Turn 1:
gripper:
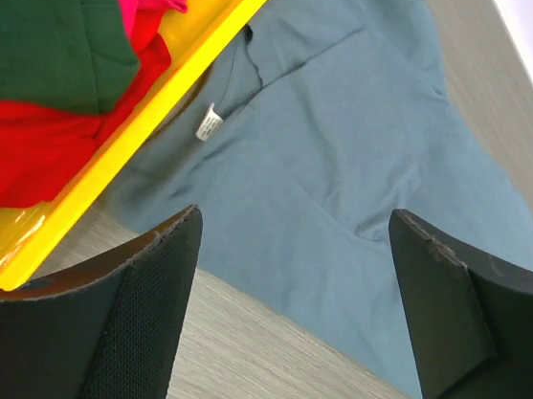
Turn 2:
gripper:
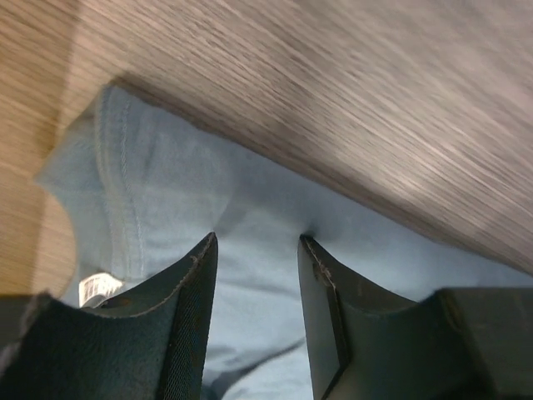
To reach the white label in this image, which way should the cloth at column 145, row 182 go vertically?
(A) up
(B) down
(B) down

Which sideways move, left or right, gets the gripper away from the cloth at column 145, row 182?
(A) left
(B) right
(B) right

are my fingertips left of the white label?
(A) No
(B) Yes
(A) No

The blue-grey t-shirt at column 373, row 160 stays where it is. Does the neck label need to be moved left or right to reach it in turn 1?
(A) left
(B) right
(B) right

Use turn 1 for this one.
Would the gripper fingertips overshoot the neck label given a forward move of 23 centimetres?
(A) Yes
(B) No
(A) Yes

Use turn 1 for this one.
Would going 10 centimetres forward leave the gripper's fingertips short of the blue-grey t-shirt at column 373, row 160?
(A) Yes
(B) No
(A) Yes

